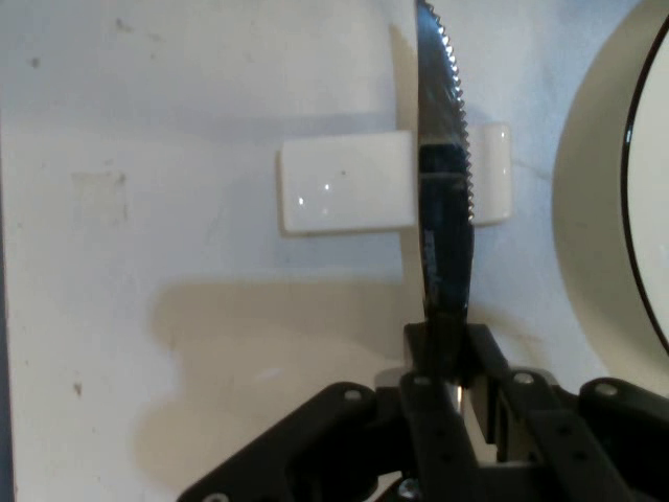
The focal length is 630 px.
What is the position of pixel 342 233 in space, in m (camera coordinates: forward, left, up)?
(0.215, -0.002, 0.006)

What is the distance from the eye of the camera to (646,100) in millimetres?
182

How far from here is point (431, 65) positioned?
166mm

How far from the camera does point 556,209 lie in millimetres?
212

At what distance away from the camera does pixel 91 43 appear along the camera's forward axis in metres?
0.221

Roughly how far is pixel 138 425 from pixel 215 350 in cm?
3.9

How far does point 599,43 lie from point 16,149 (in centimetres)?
20.2

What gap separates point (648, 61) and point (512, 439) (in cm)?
11.4

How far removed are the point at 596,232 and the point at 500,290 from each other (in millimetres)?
37

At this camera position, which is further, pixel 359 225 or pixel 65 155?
pixel 65 155

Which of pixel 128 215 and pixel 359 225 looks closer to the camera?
pixel 359 225

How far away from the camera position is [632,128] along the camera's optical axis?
0.183 meters

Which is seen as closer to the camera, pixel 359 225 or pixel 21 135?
pixel 359 225

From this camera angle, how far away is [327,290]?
0.219m

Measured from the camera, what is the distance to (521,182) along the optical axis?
0.696 feet

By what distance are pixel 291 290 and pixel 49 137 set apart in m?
0.100

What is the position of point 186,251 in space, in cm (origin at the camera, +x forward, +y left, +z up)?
(22.3, 5.2, 0.0)

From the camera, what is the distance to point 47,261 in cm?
22.7

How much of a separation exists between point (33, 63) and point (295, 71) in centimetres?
9.2

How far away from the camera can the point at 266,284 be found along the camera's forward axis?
221 mm

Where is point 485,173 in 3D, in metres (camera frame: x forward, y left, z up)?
(0.198, -0.047, 0.024)
